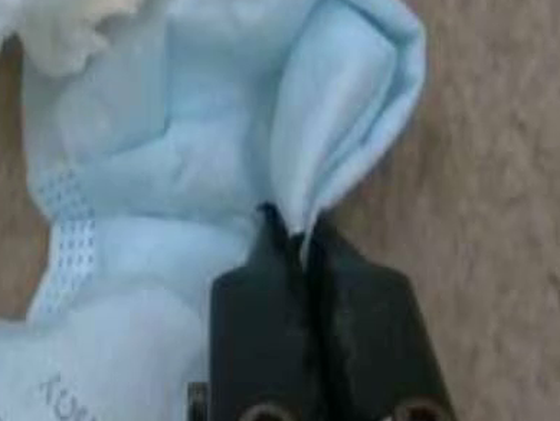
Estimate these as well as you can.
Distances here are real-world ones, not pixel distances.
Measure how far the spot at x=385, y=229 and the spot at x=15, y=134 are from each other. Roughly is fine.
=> 0.07 m
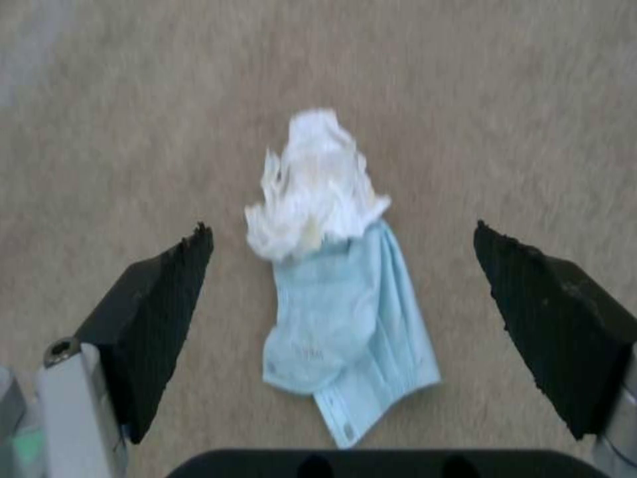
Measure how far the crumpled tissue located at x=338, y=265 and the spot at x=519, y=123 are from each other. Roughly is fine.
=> 0.17 m
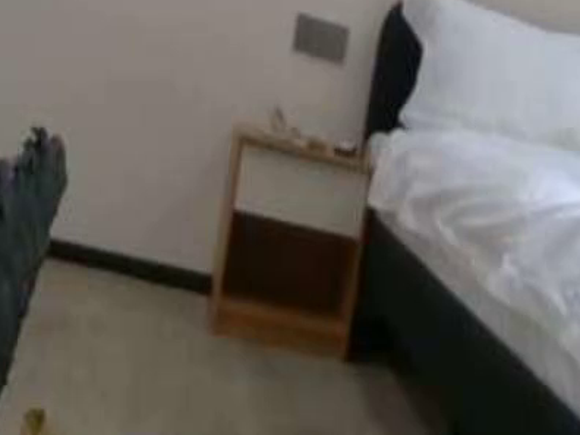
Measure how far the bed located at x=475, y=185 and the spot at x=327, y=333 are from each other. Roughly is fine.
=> 0.82 m
